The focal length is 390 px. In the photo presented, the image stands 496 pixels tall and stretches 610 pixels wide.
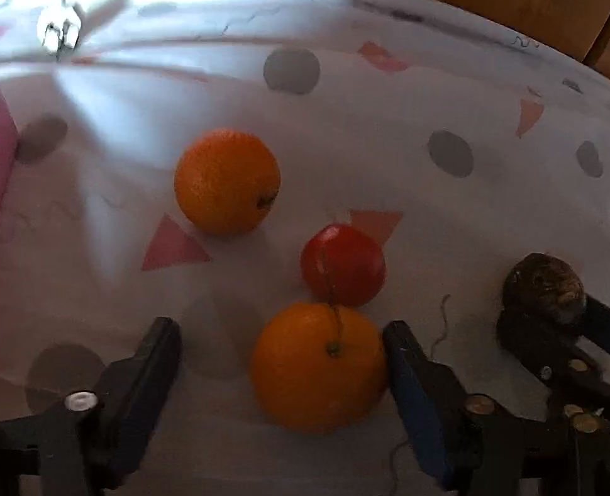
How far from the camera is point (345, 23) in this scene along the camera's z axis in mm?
260

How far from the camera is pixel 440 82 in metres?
0.205

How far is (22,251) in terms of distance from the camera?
0.120 m

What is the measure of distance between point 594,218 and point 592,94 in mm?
221

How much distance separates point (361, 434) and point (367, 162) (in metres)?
0.126

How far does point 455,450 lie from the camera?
67 mm

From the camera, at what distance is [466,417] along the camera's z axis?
0.075m

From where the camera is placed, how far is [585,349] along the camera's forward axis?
15.2cm

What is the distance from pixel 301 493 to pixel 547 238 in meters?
0.182

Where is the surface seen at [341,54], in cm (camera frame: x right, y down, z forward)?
(2.2, -10.8, 19.8)

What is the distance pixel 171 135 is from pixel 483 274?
157mm

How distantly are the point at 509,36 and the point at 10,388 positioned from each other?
442 mm

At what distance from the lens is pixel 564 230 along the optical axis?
19.7 cm

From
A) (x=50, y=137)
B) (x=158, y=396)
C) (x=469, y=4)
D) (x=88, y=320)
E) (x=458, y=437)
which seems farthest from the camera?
(x=469, y=4)

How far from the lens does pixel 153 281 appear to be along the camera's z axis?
0.129 metres

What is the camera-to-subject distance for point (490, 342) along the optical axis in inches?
5.86

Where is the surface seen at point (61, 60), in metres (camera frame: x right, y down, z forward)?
(-0.150, -0.115, 0.184)

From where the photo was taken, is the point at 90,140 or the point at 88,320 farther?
the point at 90,140

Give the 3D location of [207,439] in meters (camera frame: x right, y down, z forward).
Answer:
(-0.029, 0.059, 0.106)

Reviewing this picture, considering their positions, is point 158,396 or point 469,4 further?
point 469,4

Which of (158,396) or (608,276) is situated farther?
(608,276)

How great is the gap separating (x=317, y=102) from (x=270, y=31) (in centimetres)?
8.2

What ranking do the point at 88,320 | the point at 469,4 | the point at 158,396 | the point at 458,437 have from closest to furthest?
1. the point at 458,437
2. the point at 158,396
3. the point at 88,320
4. the point at 469,4
